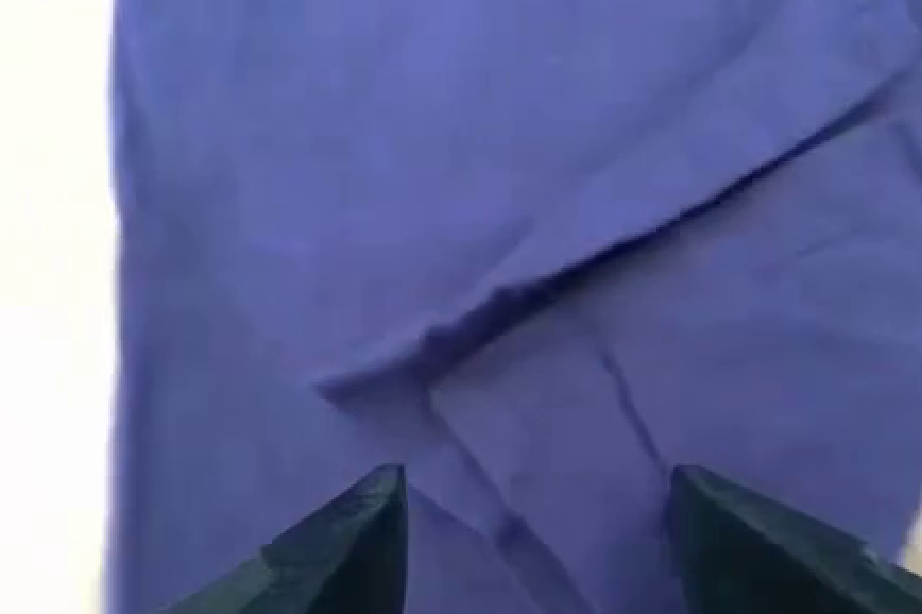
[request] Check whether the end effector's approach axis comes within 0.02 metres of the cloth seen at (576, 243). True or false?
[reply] False
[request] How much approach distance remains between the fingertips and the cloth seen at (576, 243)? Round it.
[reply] Approximately 4 centimetres.
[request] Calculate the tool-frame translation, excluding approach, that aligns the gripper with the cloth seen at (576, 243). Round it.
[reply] 1 centimetre right, 4 centimetres up.
